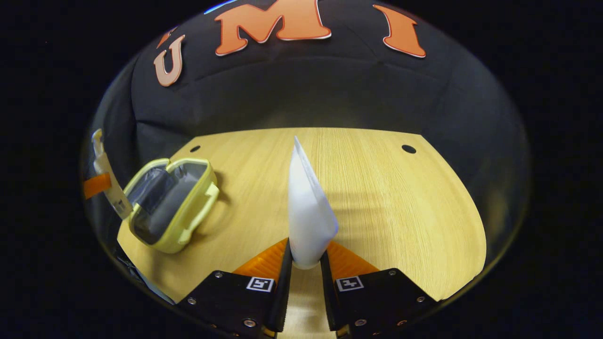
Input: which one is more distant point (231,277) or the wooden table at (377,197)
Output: The wooden table at (377,197)
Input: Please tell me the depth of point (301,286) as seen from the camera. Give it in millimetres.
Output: 172 millimetres
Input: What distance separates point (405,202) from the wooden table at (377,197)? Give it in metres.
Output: 0.072 metres
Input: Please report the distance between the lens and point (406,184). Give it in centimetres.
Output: 30.8 centimetres
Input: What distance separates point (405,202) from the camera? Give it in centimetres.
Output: 27.1 centimetres
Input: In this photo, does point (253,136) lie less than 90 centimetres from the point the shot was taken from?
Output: Yes
